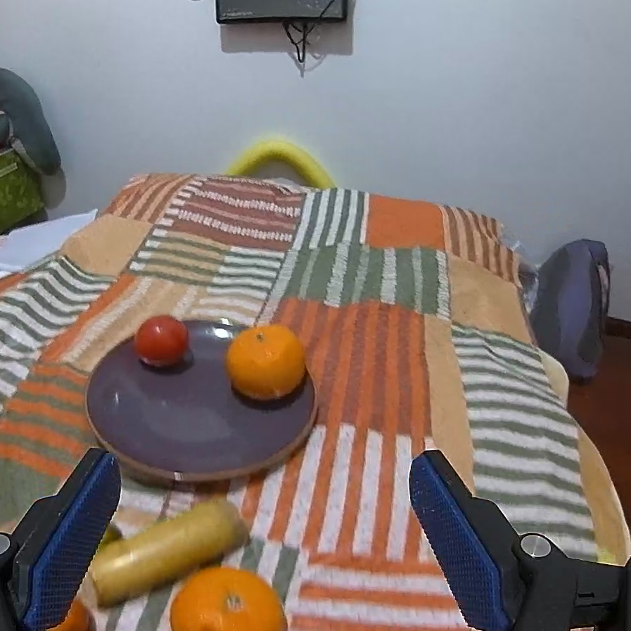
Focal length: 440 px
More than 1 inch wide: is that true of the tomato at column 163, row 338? Yes.
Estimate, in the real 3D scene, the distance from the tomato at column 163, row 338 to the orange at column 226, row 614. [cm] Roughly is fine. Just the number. 24
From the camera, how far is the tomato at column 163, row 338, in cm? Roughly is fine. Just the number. 38
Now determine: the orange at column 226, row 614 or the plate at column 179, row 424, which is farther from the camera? plate
